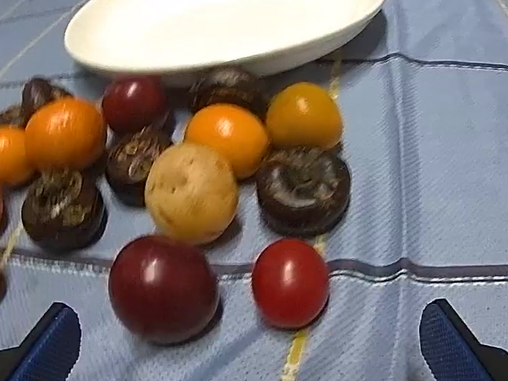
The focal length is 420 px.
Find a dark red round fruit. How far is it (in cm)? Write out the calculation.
Pixel: (163, 289)
Edges: (110, 272), (216, 308)
Apparent size = sqrt((216 - 110)^2 + (308 - 272)^2) = 112 px
Real size: about 3.9 cm
Depth = focal length * real size / apparent size = 420 * 3.9 / 112 = 14.6 cm
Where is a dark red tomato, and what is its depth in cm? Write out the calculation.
Pixel: (289, 280)
Edges: (290, 238), (290, 328)
Apparent size = 328 - 238 = 90 px
Real size: about 3.2 cm
Depth = focal length * real size / apparent size = 420 * 3.2 / 90 = 14.9 cm
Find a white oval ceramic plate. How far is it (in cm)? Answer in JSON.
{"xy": [262, 7], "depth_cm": 33.7}
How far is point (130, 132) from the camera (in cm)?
22.1
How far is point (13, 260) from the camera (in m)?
0.19
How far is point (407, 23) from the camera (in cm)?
30.5
